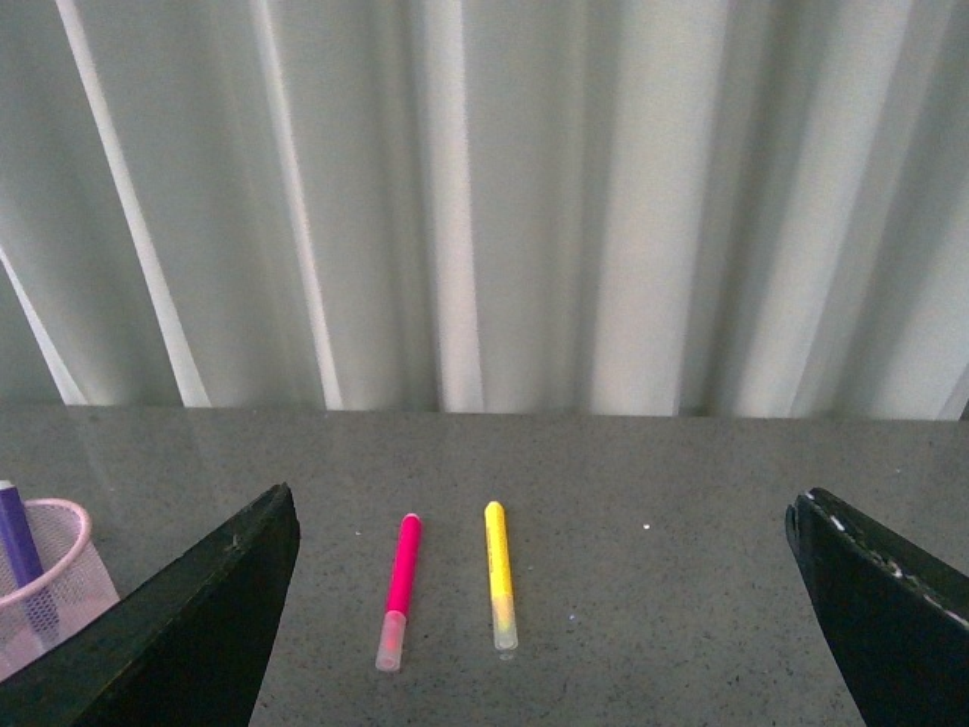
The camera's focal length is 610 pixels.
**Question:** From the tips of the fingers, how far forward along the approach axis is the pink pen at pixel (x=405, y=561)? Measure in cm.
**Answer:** Approximately 24.5 cm.

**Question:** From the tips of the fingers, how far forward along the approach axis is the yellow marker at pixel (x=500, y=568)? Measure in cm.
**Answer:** Approximately 23.9 cm.

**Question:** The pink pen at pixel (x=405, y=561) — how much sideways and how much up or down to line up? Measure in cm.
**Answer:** Left: 6.9 cm, down: 28.1 cm.

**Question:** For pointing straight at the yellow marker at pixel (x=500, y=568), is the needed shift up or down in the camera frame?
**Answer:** Down.

